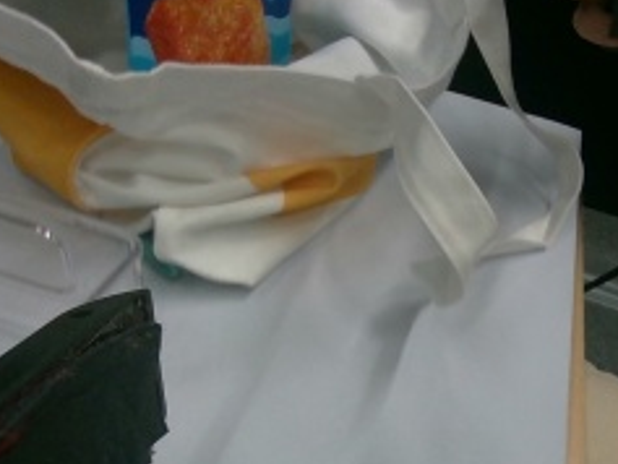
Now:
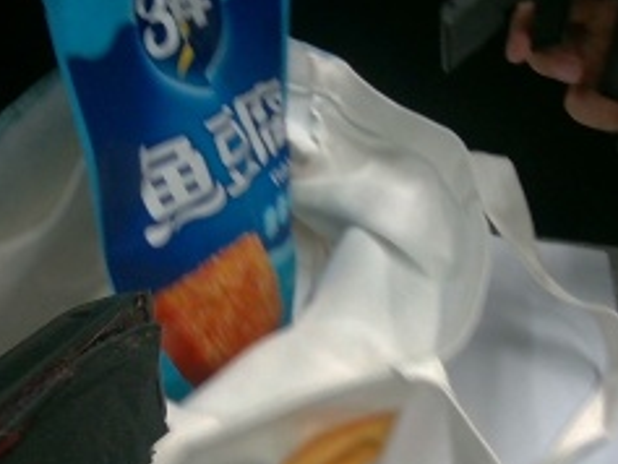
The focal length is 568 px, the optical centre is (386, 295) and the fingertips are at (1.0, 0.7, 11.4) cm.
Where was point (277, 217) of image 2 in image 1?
out of view
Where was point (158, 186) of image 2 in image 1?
out of view
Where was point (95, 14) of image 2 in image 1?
out of view
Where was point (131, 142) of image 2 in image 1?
out of view
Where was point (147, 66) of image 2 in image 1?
out of view
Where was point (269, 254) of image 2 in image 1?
[266, 17]
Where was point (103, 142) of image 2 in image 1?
out of view
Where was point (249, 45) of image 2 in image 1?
out of view
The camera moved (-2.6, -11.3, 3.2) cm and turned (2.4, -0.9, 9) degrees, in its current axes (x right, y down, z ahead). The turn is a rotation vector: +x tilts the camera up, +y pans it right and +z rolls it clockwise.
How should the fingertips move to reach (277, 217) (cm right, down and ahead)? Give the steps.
Match in image 1: out of view, so can't triangulate
Depth by eye ≈ 30.2 cm
Right of the camera = (x - centre x) × depth / focal length = (277 - 386) × 30.2 / 568 = -5.8 cm
Down from the camera = (y - centre y) × depth / focal length = (217 - 295) × 30.2 / 568 = -4.1 cm
Offset = (right, down, depth) - fingertips = (-5.8, -4.1, 30.2) - (1.0, 0.7, 11.4) = (-6.8, -4.8, 18.8) cm
Would the fingertips close on that exact spot? no
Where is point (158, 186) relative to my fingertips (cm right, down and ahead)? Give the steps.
Match in image 1: out of view, so can't triangulate
Depth by eye ≈ 23.2 cm
Right of the camera = (x - centre x) × depth / focal length = (158 - 386) × 23.2 / 568 = -9.3 cm
Down from the camera = (y - centre y) × depth / focal length = (186 - 295) × 23.2 / 568 = -4.5 cm
Offset = (right, down, depth) - fingertips = (-9.3, -4.5, 23.2) - (1.0, 0.7, 11.4) = (-10.3, -5.2, 11.8) cm
Would the fingertips close on that exact spot? no
